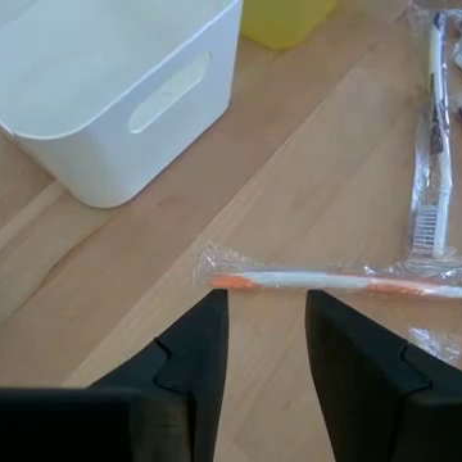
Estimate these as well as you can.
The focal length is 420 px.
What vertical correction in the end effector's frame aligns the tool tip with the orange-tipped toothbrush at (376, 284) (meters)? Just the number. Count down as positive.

0.042

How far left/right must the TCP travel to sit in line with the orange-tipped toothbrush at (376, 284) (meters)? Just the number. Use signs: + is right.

0.067

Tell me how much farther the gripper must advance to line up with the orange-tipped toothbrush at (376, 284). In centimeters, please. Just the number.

9.7

